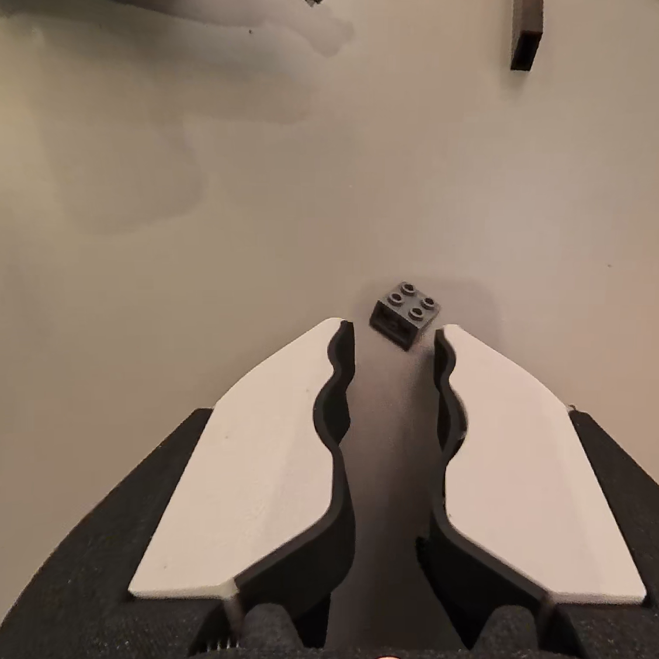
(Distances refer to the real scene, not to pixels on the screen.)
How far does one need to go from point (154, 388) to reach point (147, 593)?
9.8 centimetres

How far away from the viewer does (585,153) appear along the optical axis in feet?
0.546

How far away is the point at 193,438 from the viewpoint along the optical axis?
8.9 cm

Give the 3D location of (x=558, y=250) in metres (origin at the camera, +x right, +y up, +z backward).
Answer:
(0.080, 0.027, -0.154)

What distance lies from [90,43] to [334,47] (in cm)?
9.7

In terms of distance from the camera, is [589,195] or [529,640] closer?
[529,640]

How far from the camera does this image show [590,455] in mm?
76

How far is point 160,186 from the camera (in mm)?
183

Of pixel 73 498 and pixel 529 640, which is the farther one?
pixel 73 498

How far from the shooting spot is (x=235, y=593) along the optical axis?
0.062 m

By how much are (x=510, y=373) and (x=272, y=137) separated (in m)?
0.132

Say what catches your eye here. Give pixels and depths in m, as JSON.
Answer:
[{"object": "loose dark grey four-stud brick", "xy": [405, 313], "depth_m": 0.144}, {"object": "grey table", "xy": [136, 197], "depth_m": 0.182}]

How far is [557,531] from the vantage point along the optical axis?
64mm

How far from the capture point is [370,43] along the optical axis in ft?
0.643

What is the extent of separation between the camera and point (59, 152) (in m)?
0.193

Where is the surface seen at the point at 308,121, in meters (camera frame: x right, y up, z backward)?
(-0.005, 0.077, -0.186)

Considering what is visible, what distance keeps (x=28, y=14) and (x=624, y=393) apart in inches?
10.64
